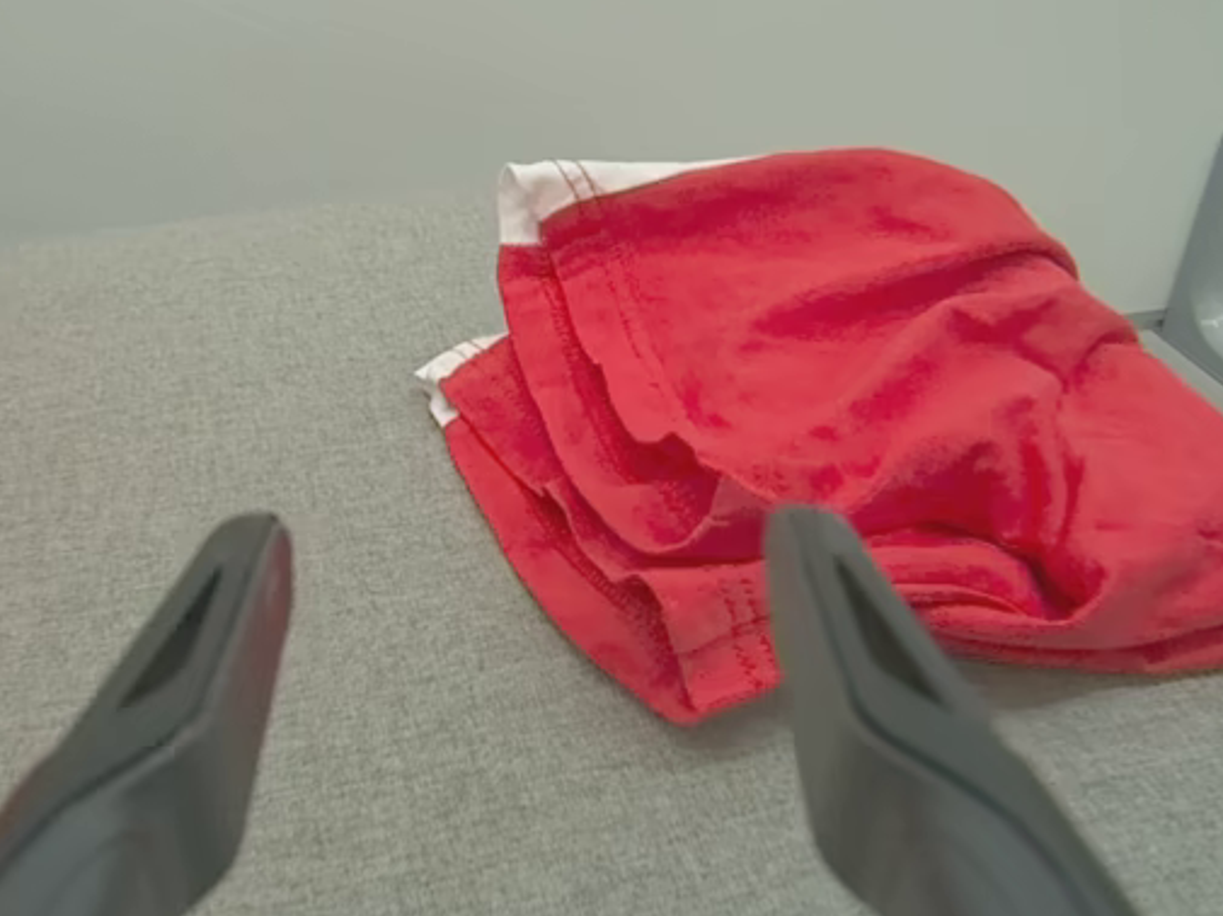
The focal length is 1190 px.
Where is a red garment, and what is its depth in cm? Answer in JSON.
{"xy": [812, 330], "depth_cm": 28.5}
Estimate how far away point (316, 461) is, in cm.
30.8
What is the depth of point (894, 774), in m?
0.08
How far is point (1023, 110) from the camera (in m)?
0.85
